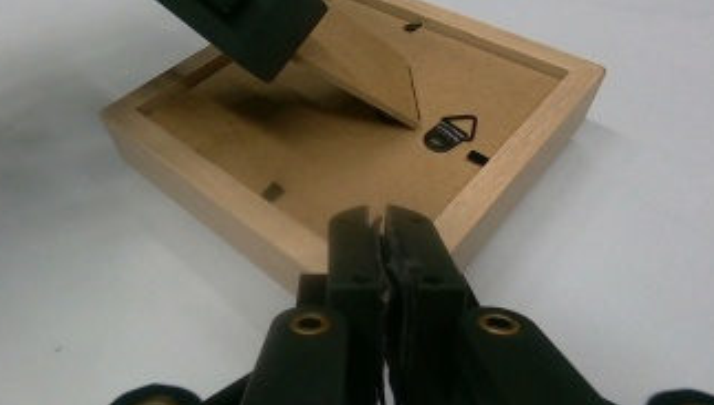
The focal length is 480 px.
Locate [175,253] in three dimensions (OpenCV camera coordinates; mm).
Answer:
(-60, 17, 155)

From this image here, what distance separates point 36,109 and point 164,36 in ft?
0.232

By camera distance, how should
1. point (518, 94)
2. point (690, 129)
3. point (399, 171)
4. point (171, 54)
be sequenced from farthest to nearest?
point (171, 54) > point (690, 129) > point (518, 94) > point (399, 171)

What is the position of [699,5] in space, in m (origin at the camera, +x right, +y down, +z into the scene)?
(0.162, -0.093, 0.242)

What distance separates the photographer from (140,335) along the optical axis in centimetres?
13.6

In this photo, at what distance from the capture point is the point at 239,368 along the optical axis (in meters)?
0.130

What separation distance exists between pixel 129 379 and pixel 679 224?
175 mm

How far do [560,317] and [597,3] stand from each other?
0.180 metres

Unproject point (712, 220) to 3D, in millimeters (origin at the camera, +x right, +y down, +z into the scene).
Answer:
(114, 6, 160)

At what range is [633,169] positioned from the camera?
175mm

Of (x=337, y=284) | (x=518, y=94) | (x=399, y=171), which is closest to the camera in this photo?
(x=337, y=284)

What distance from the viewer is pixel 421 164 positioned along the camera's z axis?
0.141 m

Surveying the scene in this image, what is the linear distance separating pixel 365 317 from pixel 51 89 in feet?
0.692

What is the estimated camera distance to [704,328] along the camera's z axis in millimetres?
135

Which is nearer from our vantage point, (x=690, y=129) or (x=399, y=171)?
(x=399, y=171)

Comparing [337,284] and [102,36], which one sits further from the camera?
[102,36]

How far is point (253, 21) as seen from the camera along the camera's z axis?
10.4 cm

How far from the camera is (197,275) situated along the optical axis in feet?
0.490

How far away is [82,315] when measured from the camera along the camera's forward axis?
14.0 cm

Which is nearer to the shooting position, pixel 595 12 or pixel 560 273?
pixel 560 273

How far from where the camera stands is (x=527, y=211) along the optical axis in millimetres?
163

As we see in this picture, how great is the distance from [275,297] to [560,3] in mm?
205

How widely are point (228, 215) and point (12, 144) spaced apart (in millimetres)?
124
